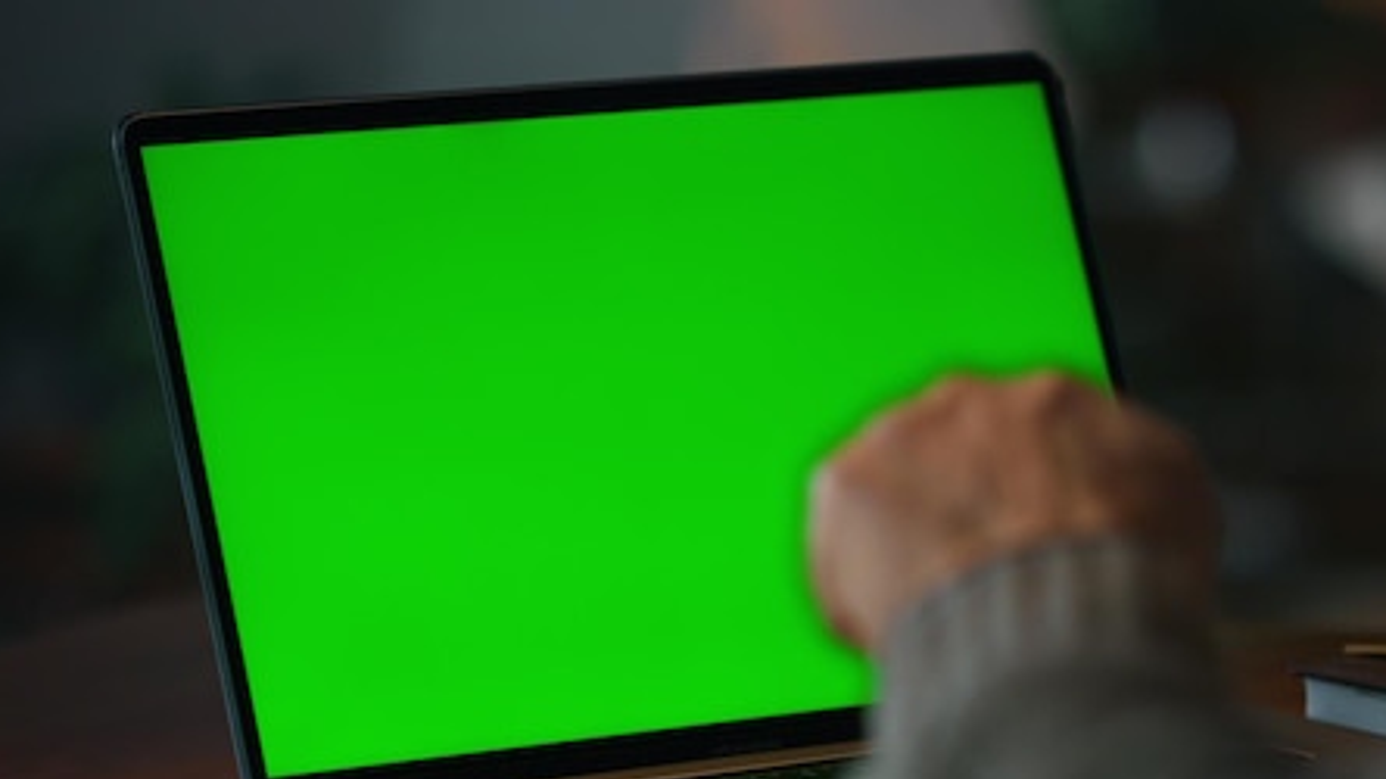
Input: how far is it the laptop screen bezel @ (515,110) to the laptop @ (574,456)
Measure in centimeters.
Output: 13.4 centimeters
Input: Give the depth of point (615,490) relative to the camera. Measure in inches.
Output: 67.1 inches
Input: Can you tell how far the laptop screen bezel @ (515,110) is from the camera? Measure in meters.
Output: 1.738 meters
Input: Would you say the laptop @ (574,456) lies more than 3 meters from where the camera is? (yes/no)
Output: No
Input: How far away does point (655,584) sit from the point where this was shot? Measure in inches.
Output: 67.1 inches
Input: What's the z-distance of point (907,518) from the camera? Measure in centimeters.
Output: 121.8 centimeters
